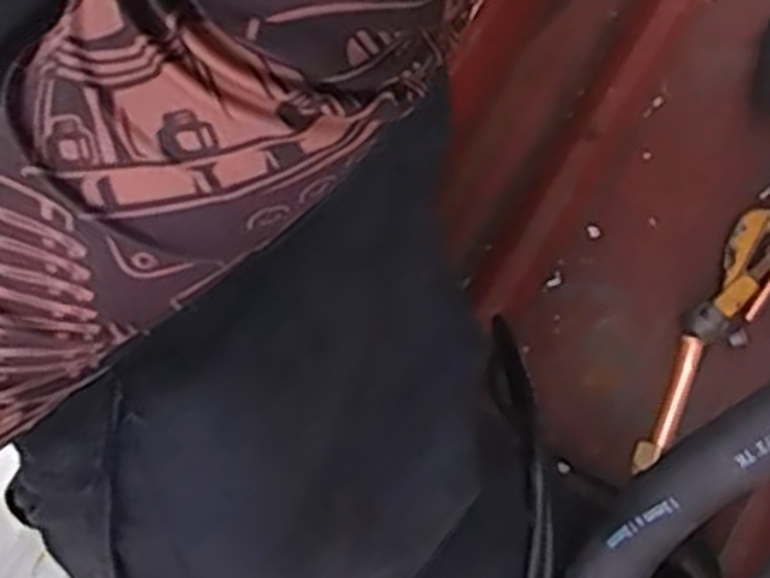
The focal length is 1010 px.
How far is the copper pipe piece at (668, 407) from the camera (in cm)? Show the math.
Edges: (696, 337), (638, 474)
Physical span ~ 8.3 cm
Apparent span = sqrt((696 - 638)**2 + (474 - 337)**2) = 149 px
Distance = focal length * physical span / apparent span = 1010 * 8.3 / 149 = 56.3 cm
